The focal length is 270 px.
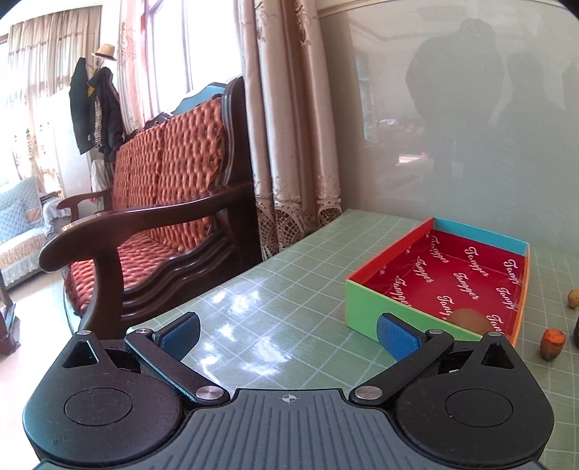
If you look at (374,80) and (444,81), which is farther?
(374,80)

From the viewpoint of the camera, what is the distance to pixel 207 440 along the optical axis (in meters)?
0.043

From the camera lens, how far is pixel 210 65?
1.003 meters

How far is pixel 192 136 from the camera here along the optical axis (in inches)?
32.28

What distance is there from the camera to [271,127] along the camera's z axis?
22.59 inches

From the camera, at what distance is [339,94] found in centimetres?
59.6

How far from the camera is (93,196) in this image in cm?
168.1

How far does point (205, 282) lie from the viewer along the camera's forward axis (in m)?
0.699

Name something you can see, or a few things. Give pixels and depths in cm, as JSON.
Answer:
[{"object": "brown round fruit", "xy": [470, 320], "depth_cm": 19.2}, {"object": "box", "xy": [365, 306], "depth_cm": 24.3}, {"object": "wooden sofa", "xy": [163, 217], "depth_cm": 55.3}]

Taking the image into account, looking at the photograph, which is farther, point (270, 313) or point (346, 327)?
point (270, 313)

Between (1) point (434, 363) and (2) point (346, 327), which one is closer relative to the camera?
(1) point (434, 363)

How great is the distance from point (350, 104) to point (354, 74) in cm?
8.0

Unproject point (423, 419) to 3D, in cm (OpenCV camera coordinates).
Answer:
(3.0, 3.8, 4.7)

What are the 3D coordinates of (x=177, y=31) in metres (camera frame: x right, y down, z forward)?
(-0.633, -1.231, 1.056)

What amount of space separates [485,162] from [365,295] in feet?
1.474

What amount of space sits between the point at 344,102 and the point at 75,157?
2746mm

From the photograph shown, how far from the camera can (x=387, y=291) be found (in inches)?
12.79

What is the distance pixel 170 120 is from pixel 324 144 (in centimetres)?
79.0
